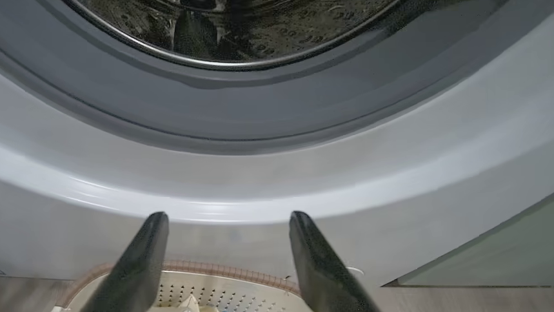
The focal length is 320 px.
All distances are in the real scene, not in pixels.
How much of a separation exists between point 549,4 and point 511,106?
6.9cm

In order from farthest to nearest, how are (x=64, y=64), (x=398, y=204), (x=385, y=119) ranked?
(x=398, y=204), (x=385, y=119), (x=64, y=64)

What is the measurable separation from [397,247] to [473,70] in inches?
8.55

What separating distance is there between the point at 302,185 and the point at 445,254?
0.738 ft

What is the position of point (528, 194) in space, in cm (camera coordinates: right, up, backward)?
(19.8, -3.1, -27.2)

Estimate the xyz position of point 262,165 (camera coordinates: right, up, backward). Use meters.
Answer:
(-0.011, -0.008, -0.243)

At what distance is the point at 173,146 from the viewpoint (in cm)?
21.7

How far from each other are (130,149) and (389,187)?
0.203 meters

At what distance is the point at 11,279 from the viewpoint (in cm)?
38.4

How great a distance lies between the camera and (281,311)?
1.214 ft

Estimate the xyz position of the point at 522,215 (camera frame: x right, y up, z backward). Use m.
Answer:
(0.217, -0.053, -0.303)

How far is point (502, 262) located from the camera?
41.0 cm

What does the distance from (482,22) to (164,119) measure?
0.618ft

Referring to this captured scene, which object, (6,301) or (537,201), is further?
(6,301)

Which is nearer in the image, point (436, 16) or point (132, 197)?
point (436, 16)

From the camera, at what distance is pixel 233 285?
35.0 centimetres

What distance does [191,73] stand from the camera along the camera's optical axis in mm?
239

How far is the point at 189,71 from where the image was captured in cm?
24.0

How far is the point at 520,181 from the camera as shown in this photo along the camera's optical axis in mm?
254

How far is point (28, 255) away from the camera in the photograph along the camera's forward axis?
0.309 metres

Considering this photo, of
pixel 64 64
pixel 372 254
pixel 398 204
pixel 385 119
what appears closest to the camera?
pixel 64 64

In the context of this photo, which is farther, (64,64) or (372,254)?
(372,254)

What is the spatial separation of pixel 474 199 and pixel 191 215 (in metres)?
0.234
